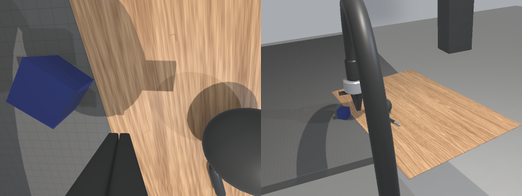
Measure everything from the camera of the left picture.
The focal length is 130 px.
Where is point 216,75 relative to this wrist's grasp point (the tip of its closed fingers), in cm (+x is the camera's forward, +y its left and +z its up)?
(1.1, -7.7, 4.9)

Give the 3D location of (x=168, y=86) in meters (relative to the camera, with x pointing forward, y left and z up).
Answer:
(0.109, -0.032, 0.010)

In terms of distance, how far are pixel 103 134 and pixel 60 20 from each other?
0.105m

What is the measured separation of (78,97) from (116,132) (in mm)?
51

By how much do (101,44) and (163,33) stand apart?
0.048 meters

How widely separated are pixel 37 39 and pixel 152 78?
9.8 cm

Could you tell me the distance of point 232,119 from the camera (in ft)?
0.276

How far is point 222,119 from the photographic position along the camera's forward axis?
0.089 m

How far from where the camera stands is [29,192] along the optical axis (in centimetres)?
17.2

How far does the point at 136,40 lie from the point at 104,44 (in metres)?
0.026

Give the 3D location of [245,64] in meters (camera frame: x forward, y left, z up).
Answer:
(0.099, -0.088, 0.026)

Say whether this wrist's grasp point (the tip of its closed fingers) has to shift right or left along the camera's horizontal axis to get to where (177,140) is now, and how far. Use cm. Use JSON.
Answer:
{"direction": "right", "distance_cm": 5.4}

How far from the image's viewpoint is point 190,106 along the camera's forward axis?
0.374 feet

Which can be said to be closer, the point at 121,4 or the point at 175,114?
the point at 121,4

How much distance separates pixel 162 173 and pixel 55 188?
13.8cm

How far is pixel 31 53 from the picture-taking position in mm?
109

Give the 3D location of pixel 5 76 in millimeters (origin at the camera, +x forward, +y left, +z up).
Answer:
(118, 114, 19)

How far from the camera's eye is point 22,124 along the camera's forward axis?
0.442 feet

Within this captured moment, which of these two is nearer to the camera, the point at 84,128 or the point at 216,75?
the point at 216,75

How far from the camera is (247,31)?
9.2cm

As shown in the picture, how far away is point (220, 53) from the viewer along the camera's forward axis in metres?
0.098

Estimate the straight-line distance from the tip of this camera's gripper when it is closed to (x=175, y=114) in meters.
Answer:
0.058

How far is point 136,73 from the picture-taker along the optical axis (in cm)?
10.7

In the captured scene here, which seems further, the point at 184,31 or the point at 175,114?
the point at 175,114
